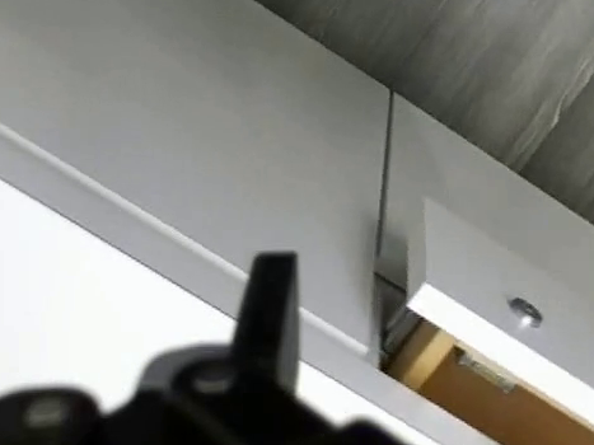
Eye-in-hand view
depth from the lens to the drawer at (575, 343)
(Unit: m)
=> 0.593
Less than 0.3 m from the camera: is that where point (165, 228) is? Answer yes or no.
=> No
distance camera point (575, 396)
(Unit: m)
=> 0.552
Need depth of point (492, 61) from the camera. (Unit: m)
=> 1.288
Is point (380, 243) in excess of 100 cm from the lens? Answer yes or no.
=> No
